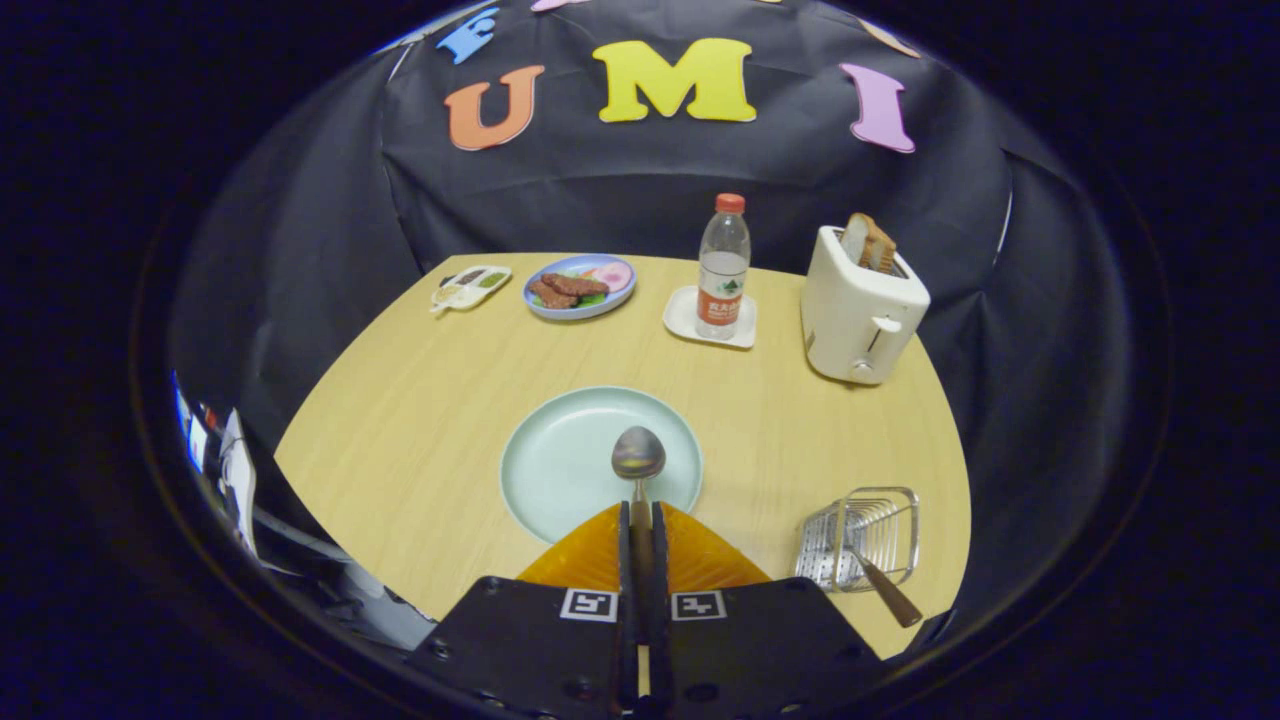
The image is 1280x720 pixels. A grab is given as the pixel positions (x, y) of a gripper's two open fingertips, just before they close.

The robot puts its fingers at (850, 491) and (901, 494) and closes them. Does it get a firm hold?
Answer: Yes

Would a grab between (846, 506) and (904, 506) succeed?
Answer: No

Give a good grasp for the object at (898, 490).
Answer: [[847, 487], [904, 493]]

